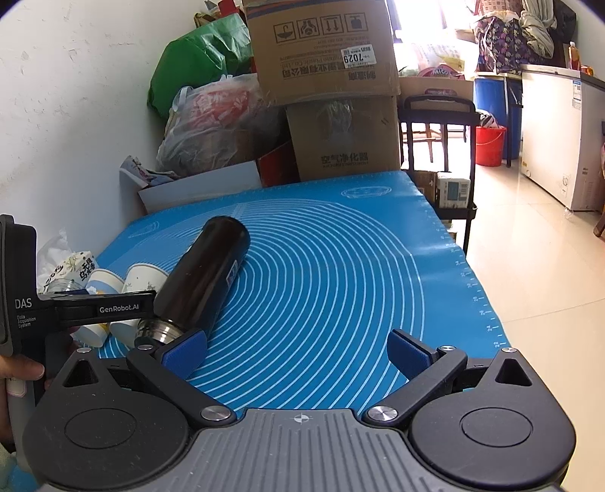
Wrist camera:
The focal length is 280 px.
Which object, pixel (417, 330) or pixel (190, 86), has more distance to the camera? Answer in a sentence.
Pixel (190, 86) sits farther back.

